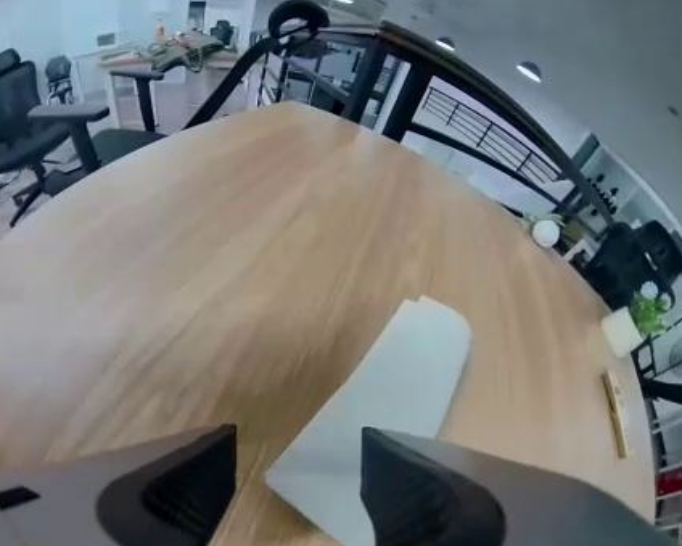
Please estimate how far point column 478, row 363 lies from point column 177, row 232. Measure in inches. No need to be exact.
11 in
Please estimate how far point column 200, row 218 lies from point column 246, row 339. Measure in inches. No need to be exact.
5 in
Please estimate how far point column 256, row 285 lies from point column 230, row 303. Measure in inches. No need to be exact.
1 in
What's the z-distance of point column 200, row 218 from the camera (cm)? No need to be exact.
19 cm
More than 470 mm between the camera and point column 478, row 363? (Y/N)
N
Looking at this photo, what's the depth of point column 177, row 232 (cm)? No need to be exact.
17 cm
